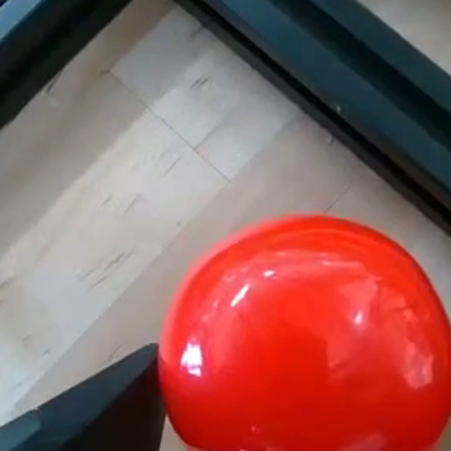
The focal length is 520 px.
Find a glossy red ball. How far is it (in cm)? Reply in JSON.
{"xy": [307, 359], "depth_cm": 8.4}
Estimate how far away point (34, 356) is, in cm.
12.6
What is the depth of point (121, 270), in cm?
12.8
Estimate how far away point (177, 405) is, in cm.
9.0
